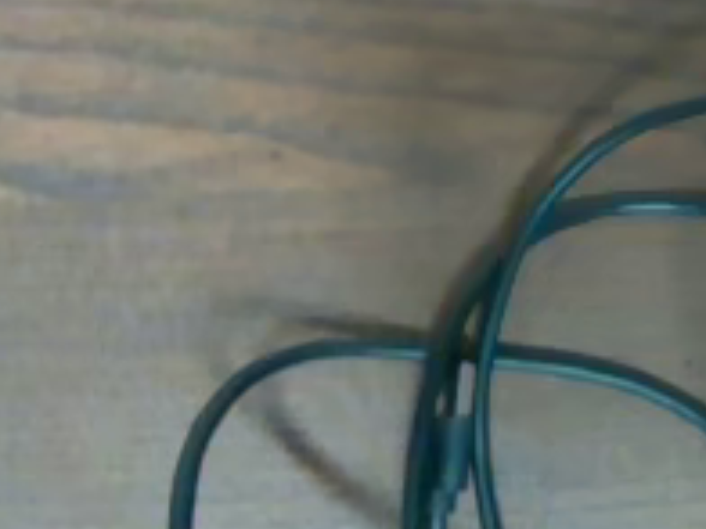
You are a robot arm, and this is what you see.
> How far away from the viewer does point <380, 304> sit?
29.4 cm
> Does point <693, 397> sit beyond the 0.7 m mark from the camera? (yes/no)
no
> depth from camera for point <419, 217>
29.6 cm
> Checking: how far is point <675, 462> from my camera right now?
27.8 cm
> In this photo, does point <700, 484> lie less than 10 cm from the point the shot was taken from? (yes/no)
no
